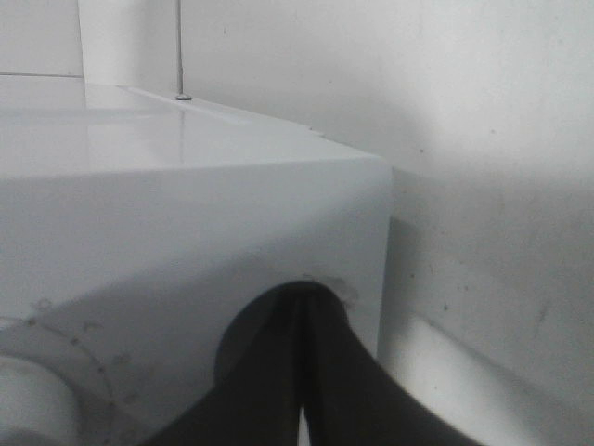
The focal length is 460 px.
What is the true 3D distance from the point at (276,248) to the point at (493,295)?
A straight line from the point at (276,248) to the point at (493,295) would be 2.1 inches long.
What is the true 3D distance from the point at (455,26) to the point at (179,89)?
A straight line from the point at (455,26) to the point at (179,89) would be 9.8 inches long.
What is the true 3D distance from the point at (172,202) to the point at (355,138)?
A straight line from the point at (172,202) to the point at (355,138) would be 3.2 inches long.
Of the point at (355,138) and the point at (493,295), is the latter farther from the camera?
No.
i need the depth for the point at (116,198)
Measured from the camera, the point at (116,198) is 3.3 inches away.
What's the camera depth reading for the point at (276,248)?
In this image, the depth of the point at (276,248) is roughly 4.0 inches.
camera to the point at (179,89) distance pls
The estimated depth of the point at (179,89) from the camera is 13.0 inches.
